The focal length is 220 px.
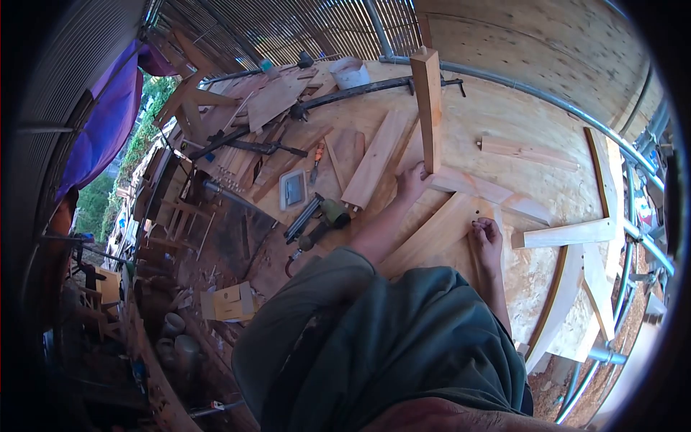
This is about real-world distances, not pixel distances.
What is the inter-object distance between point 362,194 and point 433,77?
42.4 centimetres

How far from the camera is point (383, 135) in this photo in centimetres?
74.4

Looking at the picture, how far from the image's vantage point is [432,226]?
1.907 feet

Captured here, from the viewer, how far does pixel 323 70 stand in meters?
1.103

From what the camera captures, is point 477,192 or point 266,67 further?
point 266,67

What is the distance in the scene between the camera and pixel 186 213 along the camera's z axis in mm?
2059

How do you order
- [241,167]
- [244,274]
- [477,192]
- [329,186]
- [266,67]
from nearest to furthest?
1. [477,192]
2. [329,186]
3. [241,167]
4. [266,67]
5. [244,274]

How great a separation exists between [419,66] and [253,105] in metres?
0.951

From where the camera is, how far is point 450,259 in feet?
1.862

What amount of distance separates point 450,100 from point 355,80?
405mm

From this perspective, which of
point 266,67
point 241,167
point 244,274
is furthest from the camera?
point 244,274

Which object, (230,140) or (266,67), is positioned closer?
(230,140)

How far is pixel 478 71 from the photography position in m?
0.663

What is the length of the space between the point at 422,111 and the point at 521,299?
576 millimetres

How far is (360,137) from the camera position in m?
0.803

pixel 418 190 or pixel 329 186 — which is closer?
pixel 418 190

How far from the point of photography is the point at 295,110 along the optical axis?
0.887 m

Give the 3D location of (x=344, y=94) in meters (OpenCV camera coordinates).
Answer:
(0.007, -0.474, 0.845)

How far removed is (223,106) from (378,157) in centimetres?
141.0

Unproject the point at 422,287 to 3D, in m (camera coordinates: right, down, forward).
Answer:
(0.107, 0.107, 0.267)

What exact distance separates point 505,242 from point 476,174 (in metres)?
0.230

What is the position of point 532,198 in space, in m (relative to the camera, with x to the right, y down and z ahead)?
(0.576, -0.027, 0.485)

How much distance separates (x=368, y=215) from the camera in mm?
704
